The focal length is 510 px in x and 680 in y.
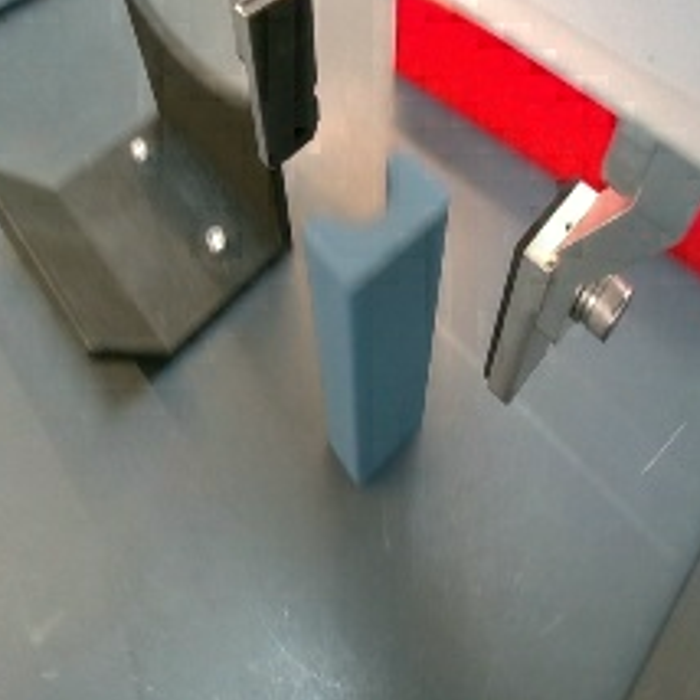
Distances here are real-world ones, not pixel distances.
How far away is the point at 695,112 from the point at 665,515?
7.06 inches

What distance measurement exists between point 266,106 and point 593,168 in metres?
0.20

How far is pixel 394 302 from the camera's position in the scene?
0.499 ft

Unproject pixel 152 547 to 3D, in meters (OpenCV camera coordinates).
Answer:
(-0.080, 0.060, 0.209)

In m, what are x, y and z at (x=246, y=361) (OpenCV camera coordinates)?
(-0.049, 0.004, 0.244)

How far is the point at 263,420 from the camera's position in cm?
23.1

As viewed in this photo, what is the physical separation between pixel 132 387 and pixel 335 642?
12.8cm

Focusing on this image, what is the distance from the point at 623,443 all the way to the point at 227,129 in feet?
0.70

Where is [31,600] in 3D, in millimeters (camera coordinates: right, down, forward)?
(-125, 73, 202)

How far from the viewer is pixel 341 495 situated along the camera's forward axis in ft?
0.70

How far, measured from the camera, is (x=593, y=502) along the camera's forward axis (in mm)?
209

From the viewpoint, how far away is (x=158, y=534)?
21.1cm

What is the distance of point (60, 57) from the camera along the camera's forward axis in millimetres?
354

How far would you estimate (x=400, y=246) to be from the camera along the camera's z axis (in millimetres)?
139

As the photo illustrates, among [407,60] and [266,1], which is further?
[407,60]

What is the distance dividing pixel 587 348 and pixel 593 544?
72 mm

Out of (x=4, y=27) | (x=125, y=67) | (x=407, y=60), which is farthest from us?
(x=4, y=27)

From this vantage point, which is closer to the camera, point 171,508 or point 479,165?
point 171,508

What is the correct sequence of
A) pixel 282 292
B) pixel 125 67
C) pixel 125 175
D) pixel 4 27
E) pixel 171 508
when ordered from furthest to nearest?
pixel 4 27 → pixel 125 67 → pixel 125 175 → pixel 282 292 → pixel 171 508

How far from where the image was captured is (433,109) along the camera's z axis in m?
0.32

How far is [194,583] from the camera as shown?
0.664 feet

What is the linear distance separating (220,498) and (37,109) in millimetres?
250

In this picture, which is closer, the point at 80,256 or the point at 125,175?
the point at 80,256
